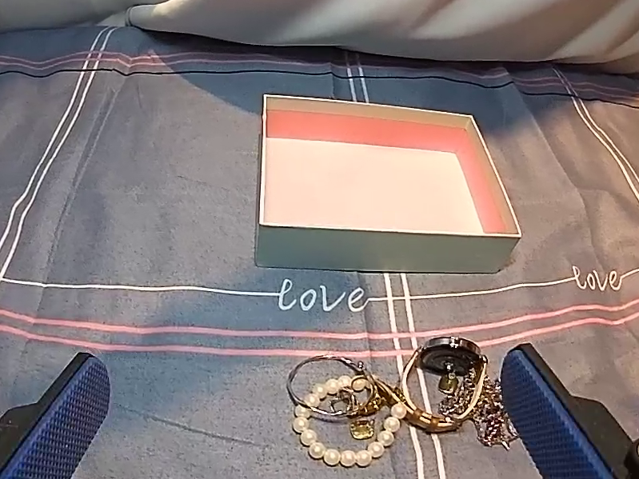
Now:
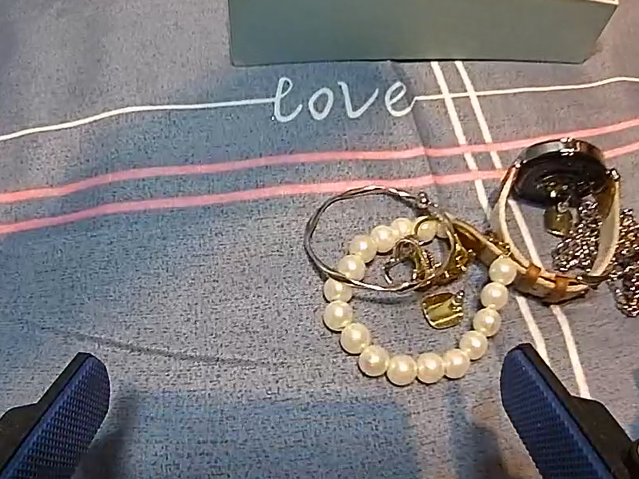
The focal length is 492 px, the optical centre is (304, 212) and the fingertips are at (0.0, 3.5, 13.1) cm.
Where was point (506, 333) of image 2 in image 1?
[399, 446]
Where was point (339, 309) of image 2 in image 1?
[301, 421]
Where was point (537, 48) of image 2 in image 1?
[461, 264]
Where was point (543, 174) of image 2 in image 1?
[440, 356]
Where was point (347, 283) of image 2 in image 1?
[308, 408]
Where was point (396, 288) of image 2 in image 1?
[335, 414]
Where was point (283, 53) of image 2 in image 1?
[289, 262]
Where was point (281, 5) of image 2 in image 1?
[291, 238]
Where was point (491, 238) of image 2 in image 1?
[396, 392]
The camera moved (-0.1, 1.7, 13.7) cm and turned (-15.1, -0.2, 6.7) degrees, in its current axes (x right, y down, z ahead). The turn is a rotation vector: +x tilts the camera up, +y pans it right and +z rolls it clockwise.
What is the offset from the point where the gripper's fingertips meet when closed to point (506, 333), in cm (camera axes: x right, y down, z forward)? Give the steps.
Same point in image 1: (399, 446)
Lens distortion: large, but it mostly cancels out here
Corrected for the turn = (399, 446) rotated by (15.1, 0.2, -6.7) degrees = (411, 291)
Parallax in x = 411 − 506 = -95 px
Pixels from centre = 411 − 304 = 107 px
Depth = (focal length × move right − pixels from centre × move ahead) / parallax = (492 × (-0.1) − 107 × 13.7) / (-95) = (-49.2 − 1465.9) / (-95) = -1515.1 / (-95) = 15.9 cm
Right of the camera ≈ 7.2 cm
Down from the camera ≈ 4.3 cm
Offset = (right, down, depth) − fingertips = (7.2, 4.3, 15.9) − (0.0, 3.5, 13.1) = (7.2, 0.8, 2.8) cm
Between the fingers? no
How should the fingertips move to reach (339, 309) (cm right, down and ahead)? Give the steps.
Same point in image 1: (301, 421)
Lens distortion: too large to triangulate
Depth by eye ≈ 15.5 cm
Right of the camera = (x − centre x) × depth / focal length = (339 − 304) × 15.5 / 492 = 1.1 cm
Down from the camera = (y − centre y) × depth / focal length = (309 − 212) × 15.5 / 492 = 3.1 cm
Offset = (right, down, depth) − fingertips = (1.1, 3.1, 15.5) − (0.0, 3.5, 13.1) = (1.1, -0.4, 2.4) cm
Between the fingers? no
